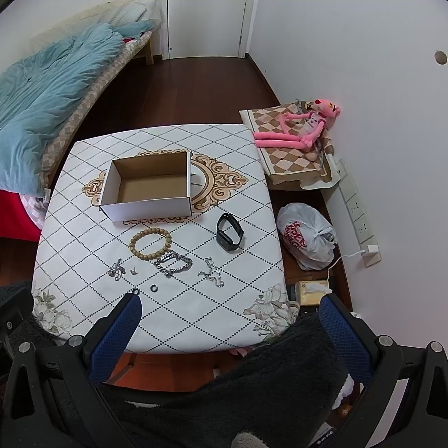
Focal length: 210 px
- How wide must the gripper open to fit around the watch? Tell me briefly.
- 55 millimetres, roughly.
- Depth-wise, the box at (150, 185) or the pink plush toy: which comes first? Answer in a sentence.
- The nearer one is the box.
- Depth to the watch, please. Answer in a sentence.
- I'd estimate 398 millimetres.
